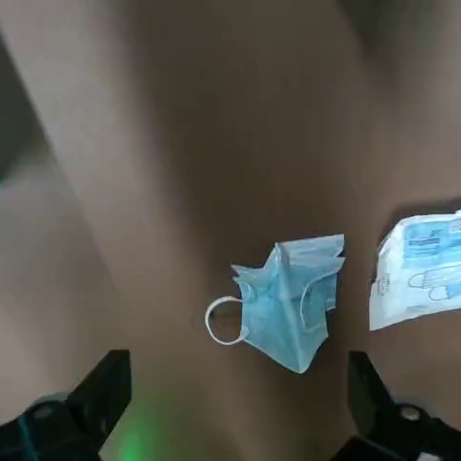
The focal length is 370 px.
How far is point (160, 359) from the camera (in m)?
0.39
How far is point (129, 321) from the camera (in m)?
0.36
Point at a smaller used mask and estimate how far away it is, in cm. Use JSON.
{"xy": [288, 295], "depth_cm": 34.0}
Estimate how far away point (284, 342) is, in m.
0.34
